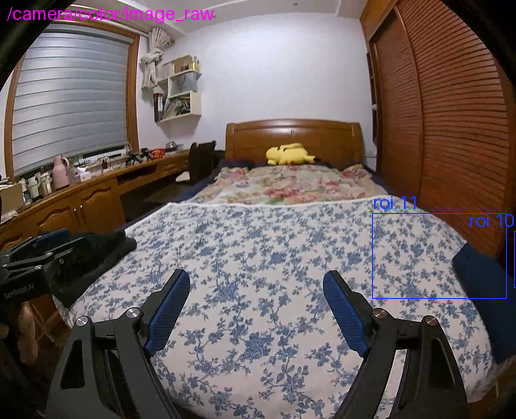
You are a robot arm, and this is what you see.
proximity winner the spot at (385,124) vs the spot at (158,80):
the spot at (385,124)
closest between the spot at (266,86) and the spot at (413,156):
the spot at (413,156)
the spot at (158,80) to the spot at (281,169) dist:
2.16 metres
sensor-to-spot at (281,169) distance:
1.86 metres
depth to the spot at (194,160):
1.66 metres
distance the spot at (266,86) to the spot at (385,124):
1.41 metres
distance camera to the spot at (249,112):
1.98 metres
